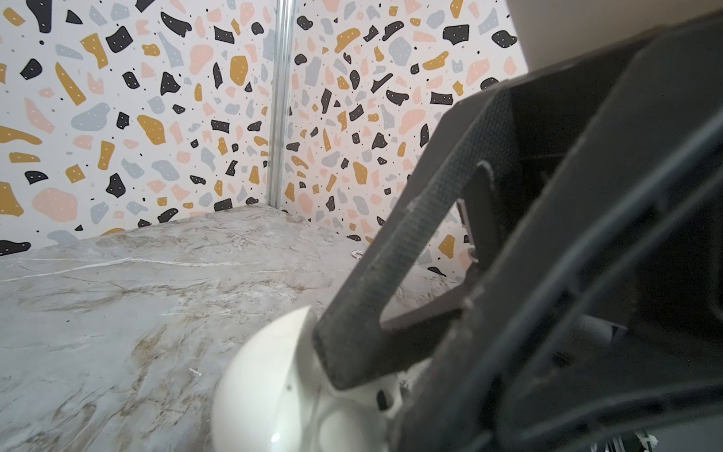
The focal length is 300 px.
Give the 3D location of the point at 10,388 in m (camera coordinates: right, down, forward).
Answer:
(-0.337, 0.145, 0.274)

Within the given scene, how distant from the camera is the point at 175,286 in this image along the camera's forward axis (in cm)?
46.1

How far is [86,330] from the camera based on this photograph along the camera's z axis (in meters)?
0.353

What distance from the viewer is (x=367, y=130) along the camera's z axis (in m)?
0.793

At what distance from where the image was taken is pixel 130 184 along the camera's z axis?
0.602 m

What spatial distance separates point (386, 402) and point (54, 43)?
68.4 centimetres

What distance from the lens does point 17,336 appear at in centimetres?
32.7

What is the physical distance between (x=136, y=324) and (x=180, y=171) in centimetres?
40.6

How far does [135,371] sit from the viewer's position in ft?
1.038

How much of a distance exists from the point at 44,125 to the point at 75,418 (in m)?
0.451

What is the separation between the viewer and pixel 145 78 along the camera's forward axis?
57.7cm

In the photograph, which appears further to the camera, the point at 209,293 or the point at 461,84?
the point at 461,84

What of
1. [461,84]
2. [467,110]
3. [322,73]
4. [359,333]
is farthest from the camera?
[322,73]

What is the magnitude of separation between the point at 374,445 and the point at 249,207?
855mm

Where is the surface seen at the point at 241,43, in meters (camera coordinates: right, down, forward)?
(-0.289, -0.406, 0.727)

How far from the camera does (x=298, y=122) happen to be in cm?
87.4

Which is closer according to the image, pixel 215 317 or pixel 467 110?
pixel 467 110

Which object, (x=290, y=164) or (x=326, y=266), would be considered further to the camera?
(x=290, y=164)

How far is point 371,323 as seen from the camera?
68mm

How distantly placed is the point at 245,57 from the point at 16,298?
0.620 meters

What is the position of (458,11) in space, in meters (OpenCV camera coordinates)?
(0.207, -0.426, 0.658)

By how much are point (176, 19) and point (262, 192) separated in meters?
0.437

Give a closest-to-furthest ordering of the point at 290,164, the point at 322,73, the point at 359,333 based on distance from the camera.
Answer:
1. the point at 359,333
2. the point at 322,73
3. the point at 290,164
